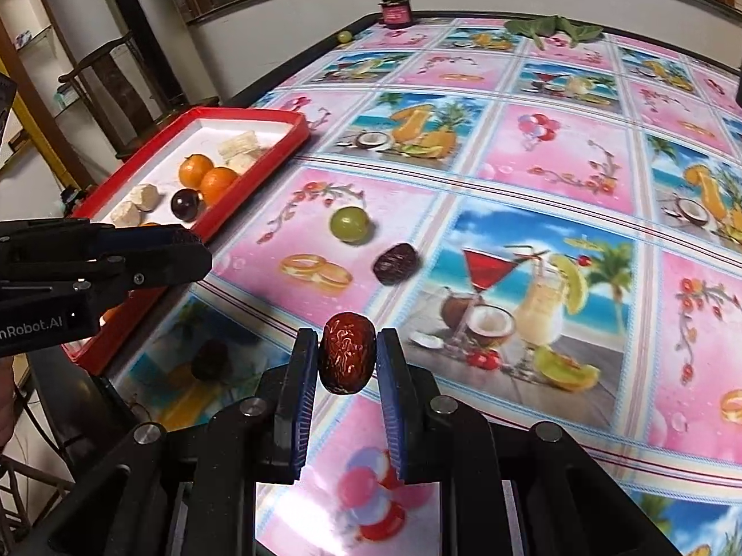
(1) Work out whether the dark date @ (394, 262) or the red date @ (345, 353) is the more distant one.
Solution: the dark date
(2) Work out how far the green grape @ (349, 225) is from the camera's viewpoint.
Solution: ~8.8 in
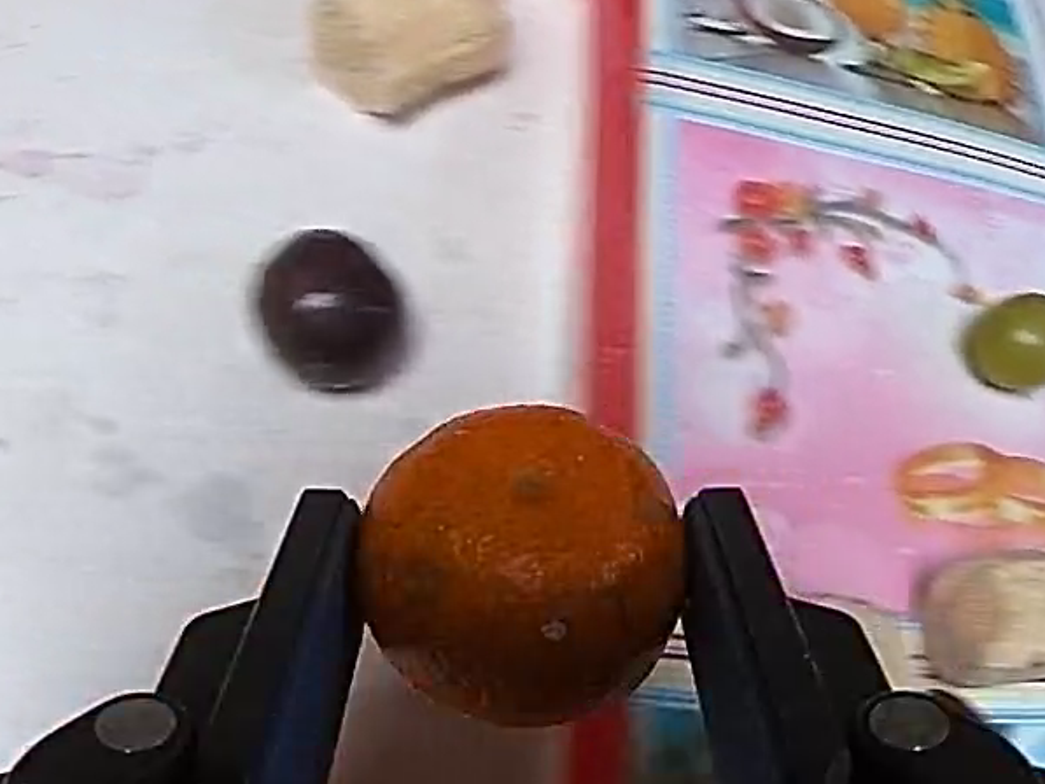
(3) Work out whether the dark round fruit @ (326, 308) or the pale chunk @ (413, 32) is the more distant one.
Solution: the pale chunk
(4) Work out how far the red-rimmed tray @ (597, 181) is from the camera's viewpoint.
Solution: ~9.3 in
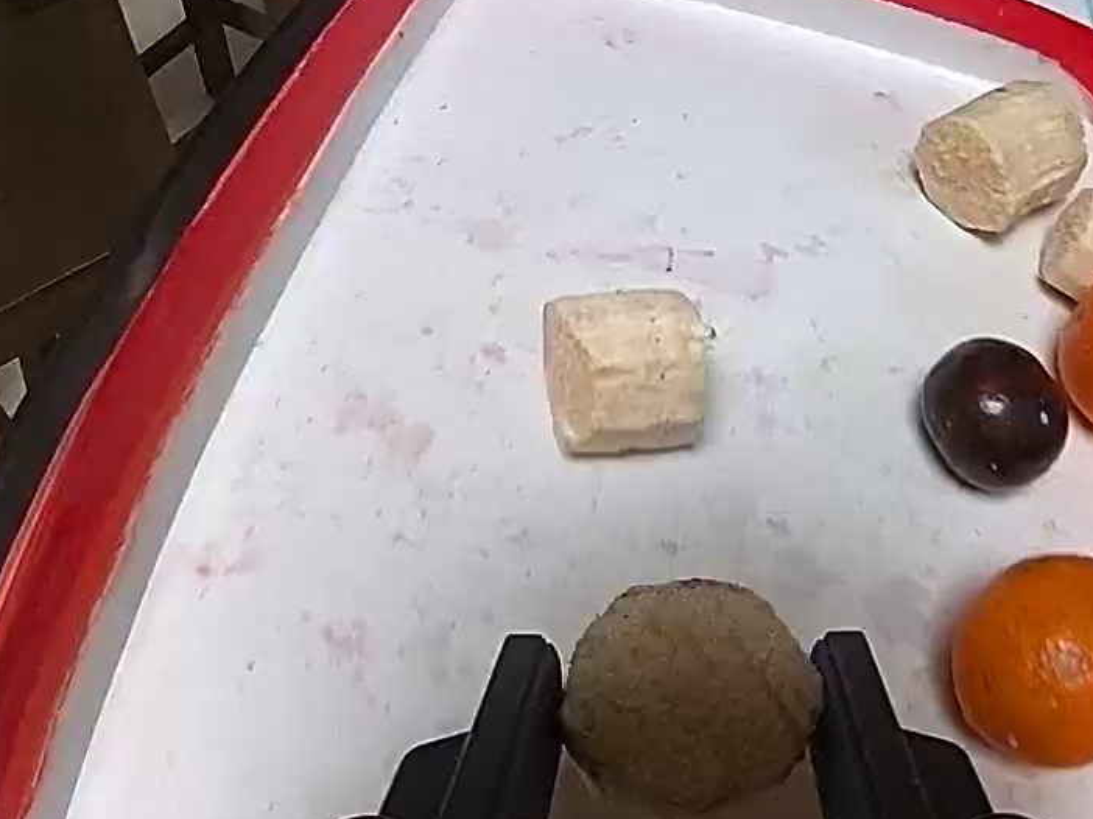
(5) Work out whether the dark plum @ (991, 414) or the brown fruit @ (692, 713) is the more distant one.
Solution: the dark plum
